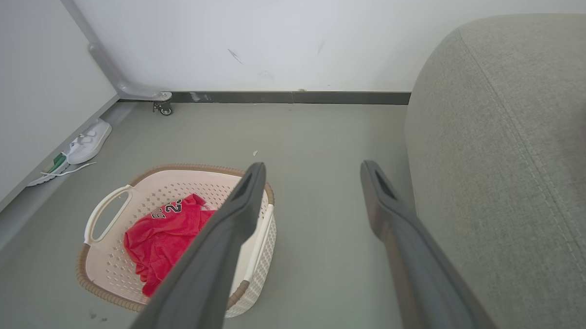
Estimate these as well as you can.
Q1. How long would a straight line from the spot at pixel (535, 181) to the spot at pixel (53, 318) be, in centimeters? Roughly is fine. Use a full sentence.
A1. The real-world distance between the spot at pixel (535, 181) and the spot at pixel (53, 318) is approximately 76 centimeters.

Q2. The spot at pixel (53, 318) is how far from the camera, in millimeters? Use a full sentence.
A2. The spot at pixel (53, 318) lies at roughly 449 millimeters from the camera.

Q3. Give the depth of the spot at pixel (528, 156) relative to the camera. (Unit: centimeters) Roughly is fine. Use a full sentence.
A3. The range from the camera to the spot at pixel (528, 156) is 18 centimeters.

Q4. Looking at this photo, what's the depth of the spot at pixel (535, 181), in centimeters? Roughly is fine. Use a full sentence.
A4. From where the picture was taken, the spot at pixel (535, 181) is about 17 centimeters away.

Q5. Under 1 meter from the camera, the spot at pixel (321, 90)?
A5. yep

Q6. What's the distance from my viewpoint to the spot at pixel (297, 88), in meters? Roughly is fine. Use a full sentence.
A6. The estimated depth of the spot at pixel (297, 88) from the camera is 0.74 meters.

